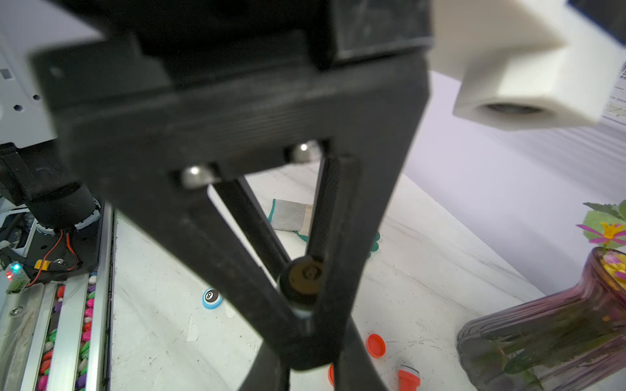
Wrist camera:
Hand placement for shoving the orange cap at pixel 375,344 away from the gripper: right or left side of it, from the camera's view?
=> Left
In a frame centered on the orange cap at pixel 375,344 with image x pointing right, is the x coordinate of the vase at pixel 551,344 positive or negative?
=> Positive
